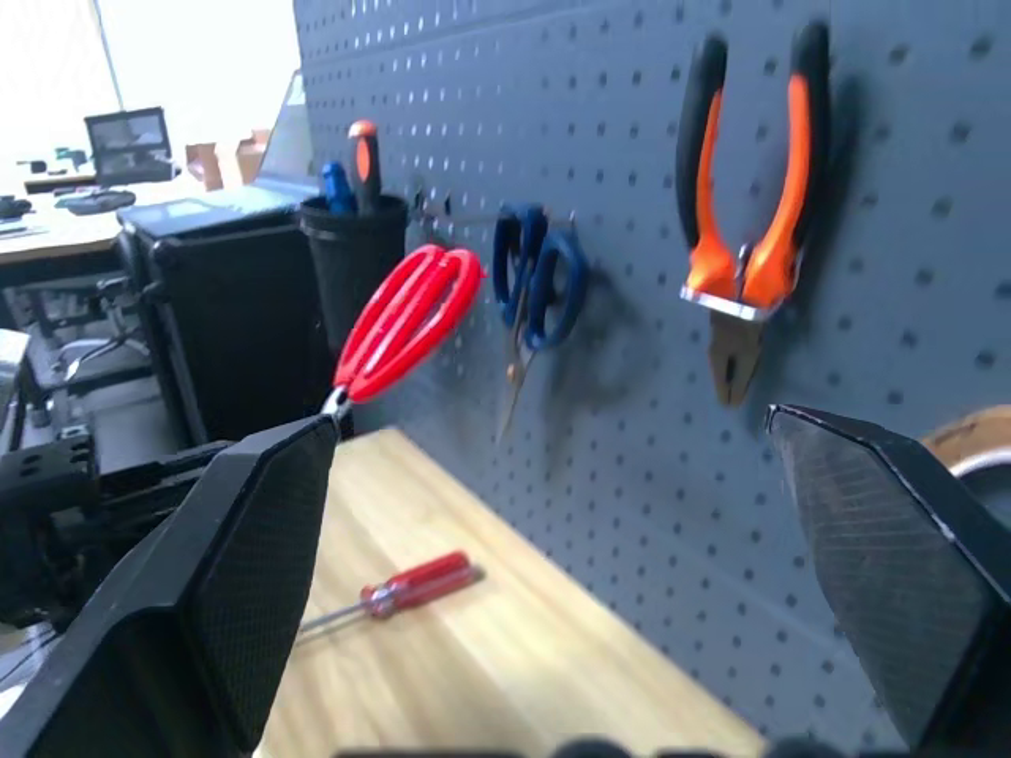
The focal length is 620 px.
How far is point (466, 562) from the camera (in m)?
0.488
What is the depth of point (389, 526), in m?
0.555
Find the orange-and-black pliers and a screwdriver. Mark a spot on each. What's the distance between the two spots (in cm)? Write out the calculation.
Orange-and-black pliers: at (746, 285), depth ≈ 25.0 cm
Screwdriver: at (367, 182), depth ≈ 50.7 cm
Difference in the image plane ≈ 24.1 cm
Depth difference = 50.7 - 25.0 = 25.7 cm
Straight-line distance = √(difference in the image plane² + depth difference²) = √(24.1² + 25.7²) = 35.2 cm
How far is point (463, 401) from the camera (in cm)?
54.6
